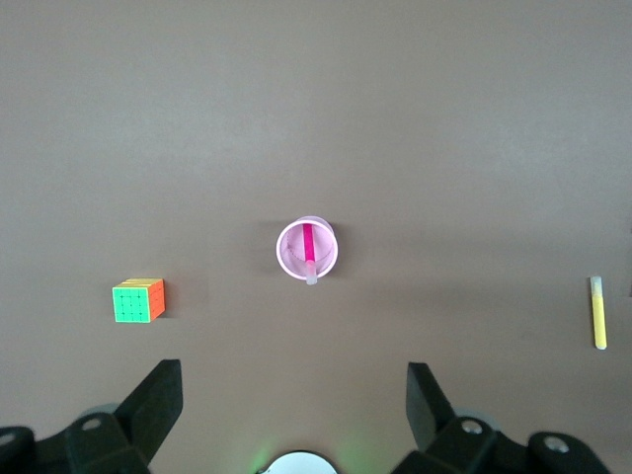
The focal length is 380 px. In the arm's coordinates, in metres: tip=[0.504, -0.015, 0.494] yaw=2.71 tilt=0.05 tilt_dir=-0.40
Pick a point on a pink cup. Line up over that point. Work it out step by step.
Pink cup: at (292, 269)
Going straight down, the gripper lands at: (328, 252)
Offset right in the image ≈ -0.052 m
Offset up in the image ≈ -0.018 m
Image right, in the arm's axes = (cos(yaw), sin(yaw)) = (cos(2.71), sin(2.71)) = (-0.908, 0.418)
Image up, in the arm's axes = (-sin(yaw), cos(yaw)) = (-0.418, -0.908)
Move = offset right * image right + offset up * image up = -0.052 * (-0.908, 0.418) + (-0.018) * (-0.418, -0.908) = (0.055, -0.005) m
Goal = tip + move = (0.504, -0.015) + (0.055, -0.005) = (0.559, -0.020) m
Length of the move = sqrt(0.055^2 + (-0.005)^2) = 0.055 m
Lined up already (within 0.02 m)? 0.055 >= 0.02, so no
